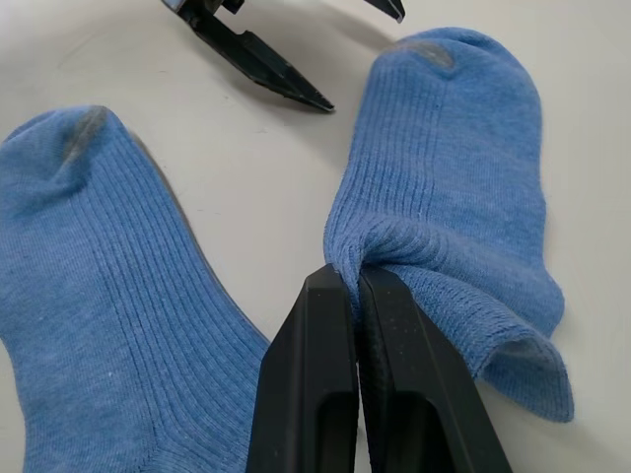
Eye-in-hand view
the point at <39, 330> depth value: 14 cm
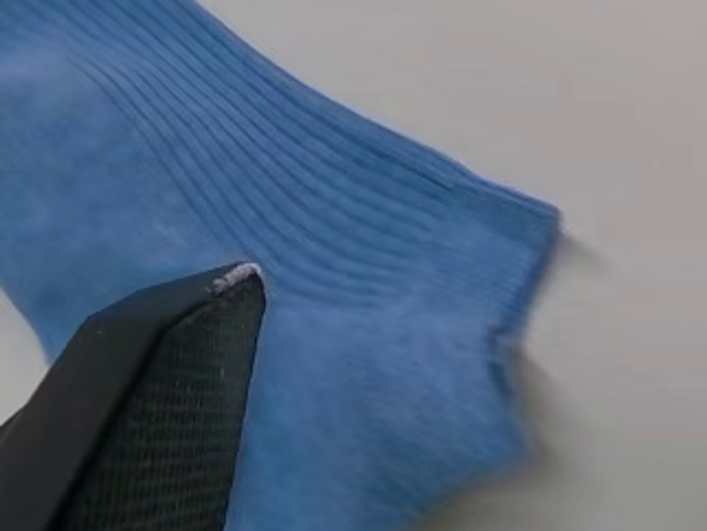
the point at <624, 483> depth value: 14 cm
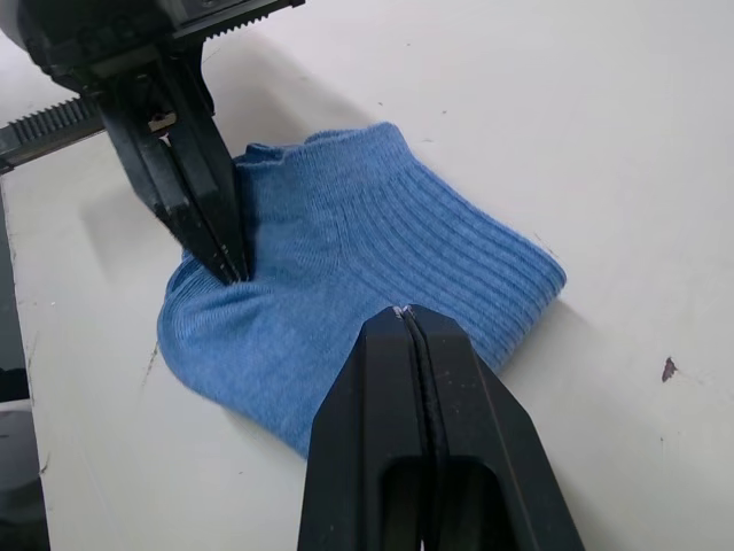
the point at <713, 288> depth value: 12 cm
